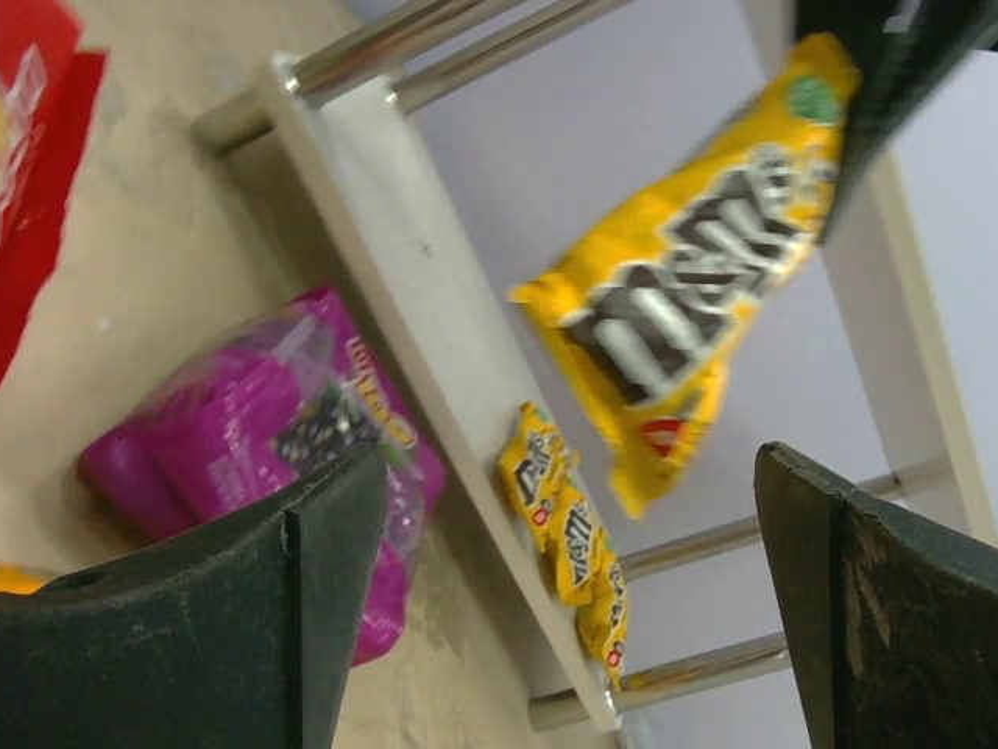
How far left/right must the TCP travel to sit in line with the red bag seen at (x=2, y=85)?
Roughly 153 mm left.
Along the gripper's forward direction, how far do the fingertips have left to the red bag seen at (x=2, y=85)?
Something like 94 mm.
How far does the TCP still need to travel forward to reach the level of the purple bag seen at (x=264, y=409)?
Approximately 75 mm.
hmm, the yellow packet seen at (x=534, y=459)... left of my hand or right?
The answer is left.
